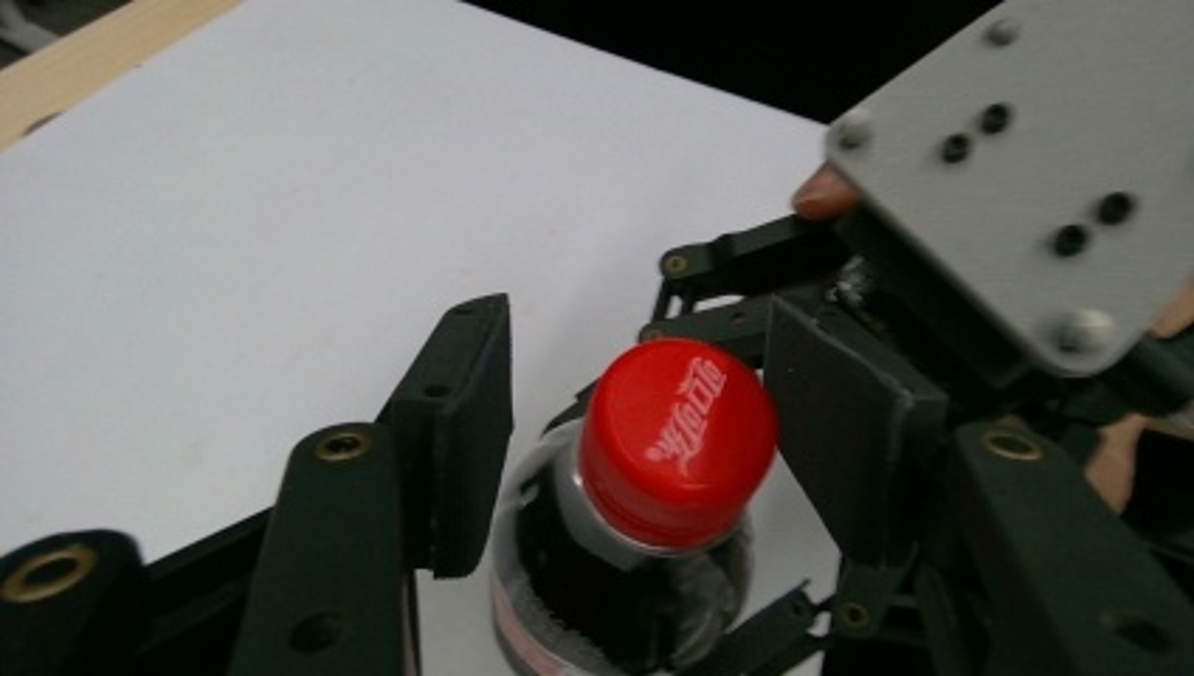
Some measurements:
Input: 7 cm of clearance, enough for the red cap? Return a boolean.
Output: True
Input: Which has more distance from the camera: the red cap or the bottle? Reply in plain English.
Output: The bottle is further away.
